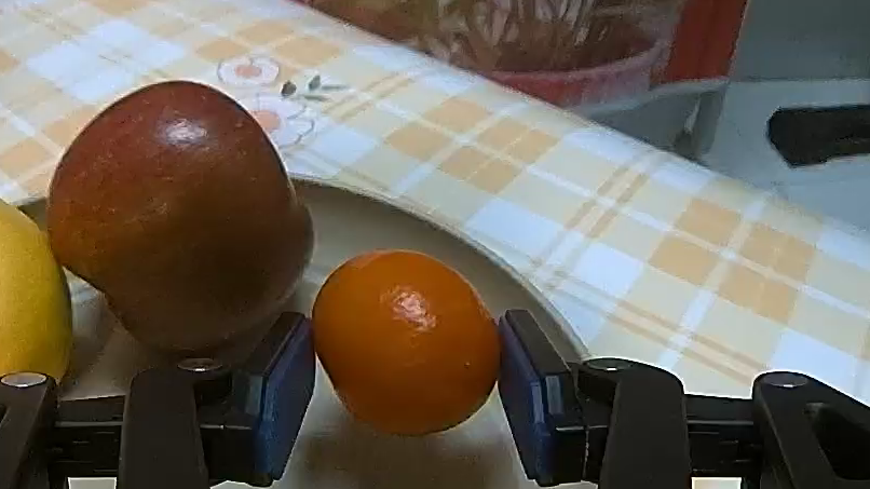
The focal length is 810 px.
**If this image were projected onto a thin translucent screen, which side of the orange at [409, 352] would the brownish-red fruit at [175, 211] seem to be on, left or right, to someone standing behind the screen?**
Right

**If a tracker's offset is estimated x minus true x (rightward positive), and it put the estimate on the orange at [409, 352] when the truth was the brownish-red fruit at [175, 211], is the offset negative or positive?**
Positive

